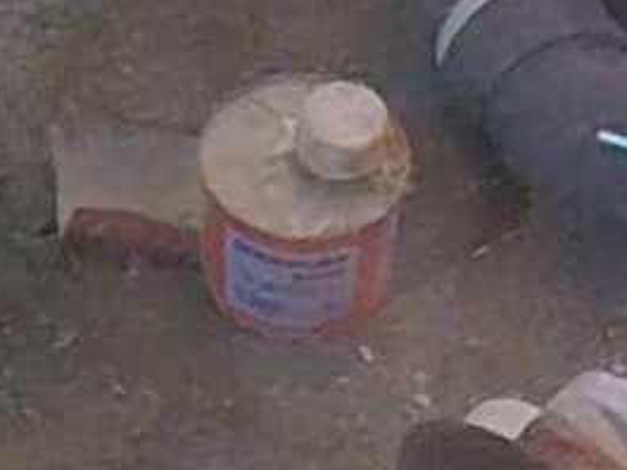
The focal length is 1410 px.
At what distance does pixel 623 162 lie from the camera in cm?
75.3

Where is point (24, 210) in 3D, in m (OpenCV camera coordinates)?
(-0.161, -0.014, 0.793)

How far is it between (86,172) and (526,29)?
0.847 feet

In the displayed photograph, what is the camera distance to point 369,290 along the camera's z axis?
2.372ft

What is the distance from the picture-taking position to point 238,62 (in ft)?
2.82

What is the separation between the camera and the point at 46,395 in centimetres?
71.4

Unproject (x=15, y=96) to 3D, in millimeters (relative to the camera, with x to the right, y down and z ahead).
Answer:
(-178, -83, 854)

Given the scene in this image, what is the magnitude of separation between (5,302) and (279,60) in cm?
22.5

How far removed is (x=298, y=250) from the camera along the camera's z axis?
2.220ft

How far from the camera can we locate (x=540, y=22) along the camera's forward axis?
0.78m

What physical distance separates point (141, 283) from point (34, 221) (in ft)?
0.24

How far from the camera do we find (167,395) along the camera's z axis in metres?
0.72

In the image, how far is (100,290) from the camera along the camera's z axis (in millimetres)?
757

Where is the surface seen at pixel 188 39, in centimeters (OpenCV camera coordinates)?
(-7.7, -12.0, 88.2)

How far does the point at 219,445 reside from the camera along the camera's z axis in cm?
69.8
